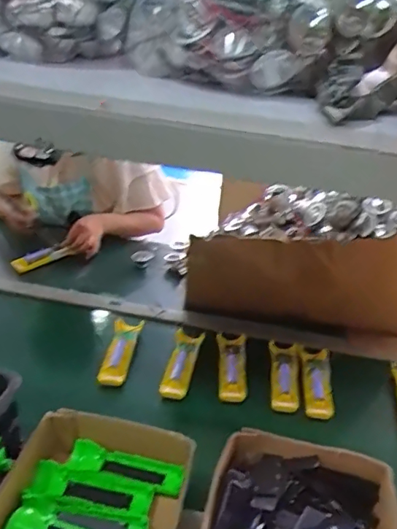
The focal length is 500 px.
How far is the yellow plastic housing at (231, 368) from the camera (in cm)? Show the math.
Endpoints: (230, 335), (233, 403)
Physical size ≈ 12.7 cm
Size in pixels = √((233 - 230)² + (403 - 335)²) = 68 px
Distance = focal length × physical size / size in pixels = 500 × 12.7 / 68 = 93.4 cm
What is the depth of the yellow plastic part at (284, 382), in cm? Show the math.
Endpoints: (283, 344), (285, 413)
Physical size ≈ 12.8 cm
Size in pixels = √((285 - 283)² + (413 - 344)²) = 69 px
Distance = focal length × physical size / size in pixels = 500 × 12.8 / 69 = 92.8 cm
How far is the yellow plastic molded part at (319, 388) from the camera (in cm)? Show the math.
Endpoints: (313, 349), (320, 420)
Physical size ≈ 13.2 cm
Size in pixels = √((320 - 313)² + (420 - 349)²) = 71 px
Distance = focal length × physical size / size in pixels = 500 × 13.2 / 71 = 93.0 cm
